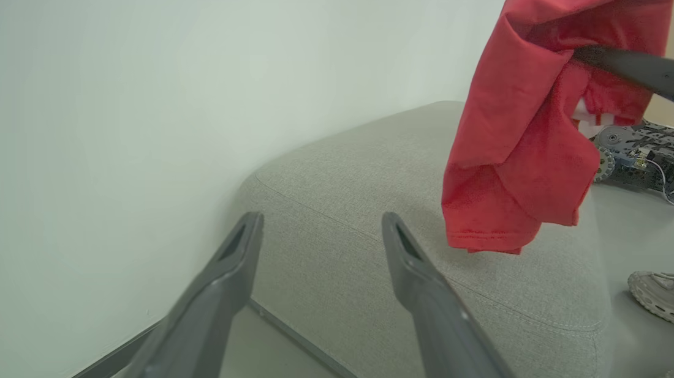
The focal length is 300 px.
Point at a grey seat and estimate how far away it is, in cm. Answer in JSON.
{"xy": [365, 173], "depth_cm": 46.7}
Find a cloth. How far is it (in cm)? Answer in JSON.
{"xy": [523, 159], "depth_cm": 25.1}
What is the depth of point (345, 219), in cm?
40.0
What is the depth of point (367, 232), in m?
0.384
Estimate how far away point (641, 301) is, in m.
0.758
